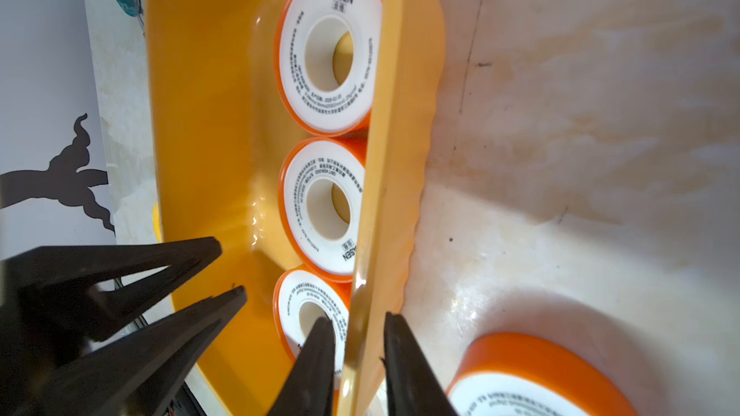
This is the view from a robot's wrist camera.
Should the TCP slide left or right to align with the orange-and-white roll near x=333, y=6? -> left
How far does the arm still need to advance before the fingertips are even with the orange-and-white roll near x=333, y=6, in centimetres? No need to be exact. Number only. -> 8
